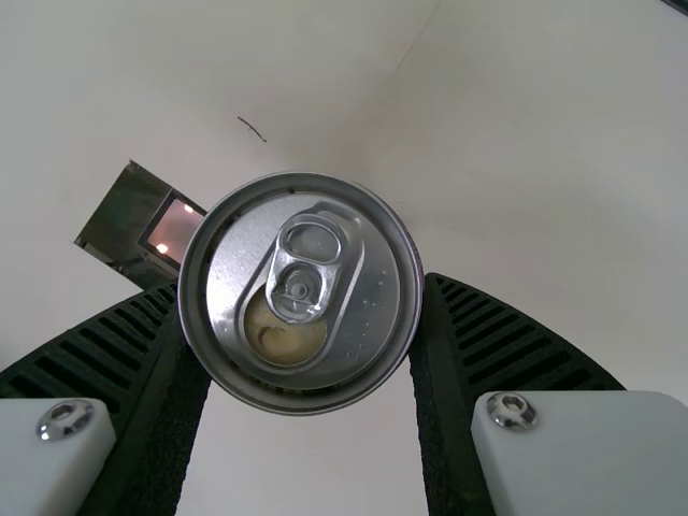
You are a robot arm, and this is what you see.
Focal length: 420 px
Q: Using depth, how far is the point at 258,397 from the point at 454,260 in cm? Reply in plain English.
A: Somewhere around 17.6 cm.
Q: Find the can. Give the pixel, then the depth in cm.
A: 370,324, 9.7 cm
